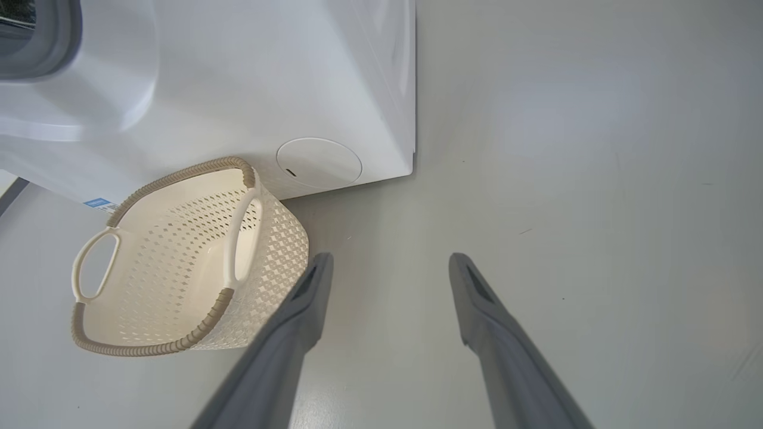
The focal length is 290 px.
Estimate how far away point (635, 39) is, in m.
0.356
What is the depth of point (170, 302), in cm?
45.9
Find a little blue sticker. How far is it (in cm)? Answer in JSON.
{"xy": [96, 203], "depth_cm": 48.2}
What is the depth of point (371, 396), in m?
0.306
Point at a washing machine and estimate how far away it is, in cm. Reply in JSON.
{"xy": [238, 89], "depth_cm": 26.4}
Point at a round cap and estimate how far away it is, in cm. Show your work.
Position in the image: (319, 164)
Edges: (278, 150), (358, 175)
Size in pixels = √((358 − 278)² + (175 − 150)²) = 84 px
True size ≈ 10.4 cm
Depth = focal length × true size / size in pixels = 290 × 10.4 / 84 = 35.9 cm
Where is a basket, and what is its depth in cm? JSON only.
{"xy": [179, 173], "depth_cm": 38.5}
